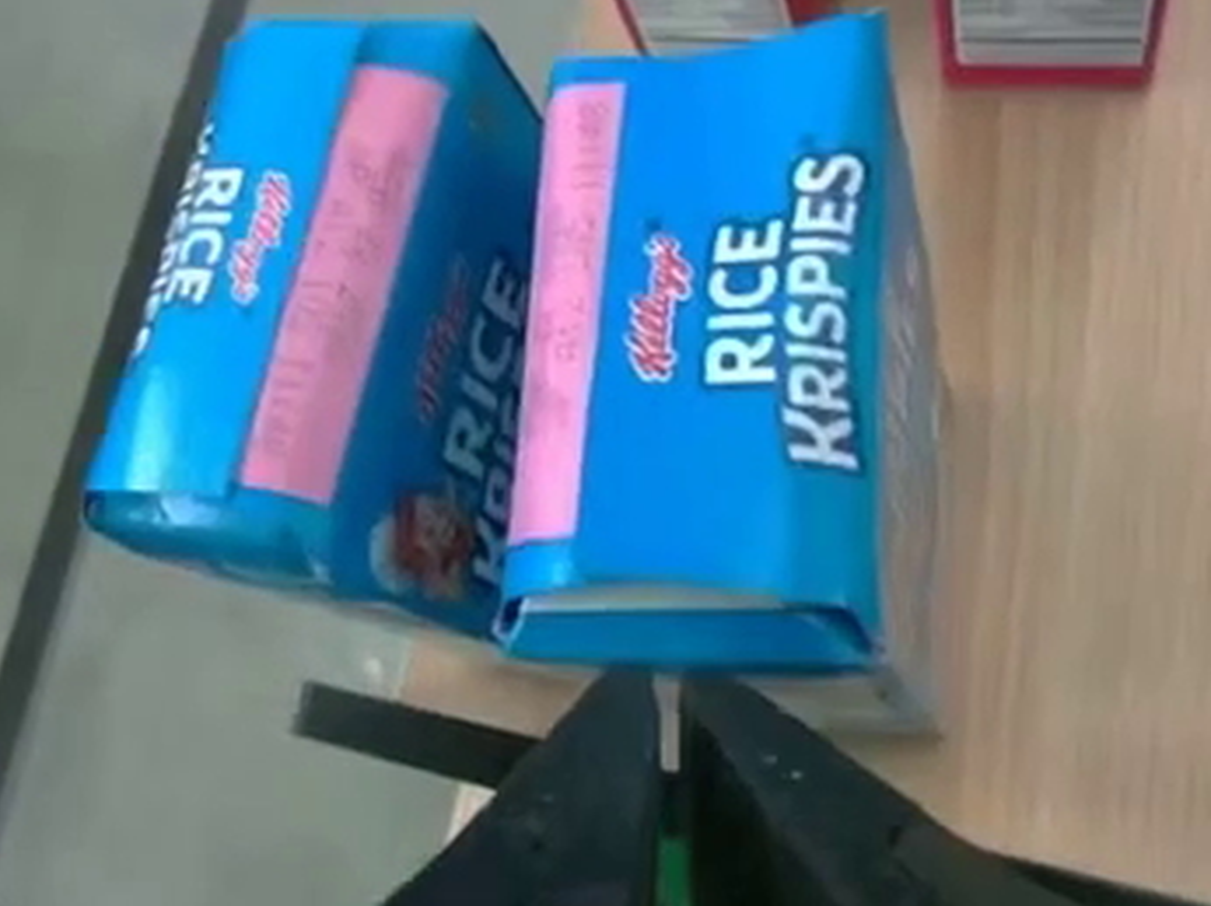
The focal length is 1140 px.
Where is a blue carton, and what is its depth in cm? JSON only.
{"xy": [299, 470], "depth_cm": 12.8}
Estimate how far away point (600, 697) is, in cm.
9.7
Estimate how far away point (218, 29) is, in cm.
175.0
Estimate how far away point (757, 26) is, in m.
0.24
